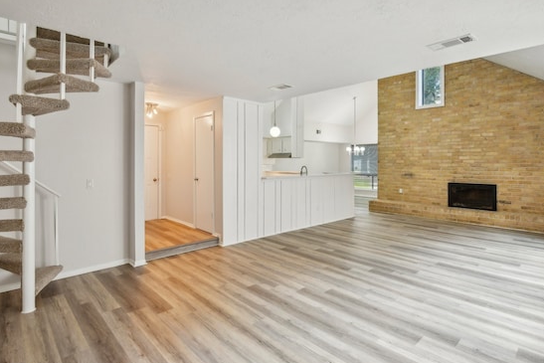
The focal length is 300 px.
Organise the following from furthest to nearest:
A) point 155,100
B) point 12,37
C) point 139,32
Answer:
1. point 155,100
2. point 12,37
3. point 139,32

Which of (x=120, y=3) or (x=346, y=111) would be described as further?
(x=346, y=111)

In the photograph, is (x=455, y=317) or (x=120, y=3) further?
(x=455, y=317)

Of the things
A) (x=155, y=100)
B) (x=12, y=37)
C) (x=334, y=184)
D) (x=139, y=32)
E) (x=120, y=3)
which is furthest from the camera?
(x=334, y=184)

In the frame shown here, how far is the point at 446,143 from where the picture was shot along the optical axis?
744 centimetres

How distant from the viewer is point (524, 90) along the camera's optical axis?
6.16 metres

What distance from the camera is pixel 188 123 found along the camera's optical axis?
6.04m

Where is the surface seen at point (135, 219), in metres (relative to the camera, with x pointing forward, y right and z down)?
(4.21, -1.87, 0.52)

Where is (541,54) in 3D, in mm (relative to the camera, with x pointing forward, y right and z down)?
(4107, 3802, -1796)

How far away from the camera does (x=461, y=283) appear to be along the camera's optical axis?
3479 mm

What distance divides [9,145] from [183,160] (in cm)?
305

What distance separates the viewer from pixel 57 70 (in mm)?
2908

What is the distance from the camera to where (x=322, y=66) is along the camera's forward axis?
3.45 meters

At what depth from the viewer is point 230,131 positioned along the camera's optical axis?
5.15 m

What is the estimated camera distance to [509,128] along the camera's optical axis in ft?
21.0

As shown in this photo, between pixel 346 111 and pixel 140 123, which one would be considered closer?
pixel 140 123

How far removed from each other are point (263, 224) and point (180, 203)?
195 cm

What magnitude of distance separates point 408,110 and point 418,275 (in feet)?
18.8

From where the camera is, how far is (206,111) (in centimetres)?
544

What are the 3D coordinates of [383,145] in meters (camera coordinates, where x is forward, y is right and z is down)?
(8.69, 3.26, -1.05)

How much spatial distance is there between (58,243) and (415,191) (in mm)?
7804

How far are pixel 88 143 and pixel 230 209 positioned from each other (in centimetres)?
228

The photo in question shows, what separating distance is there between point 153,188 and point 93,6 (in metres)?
5.07
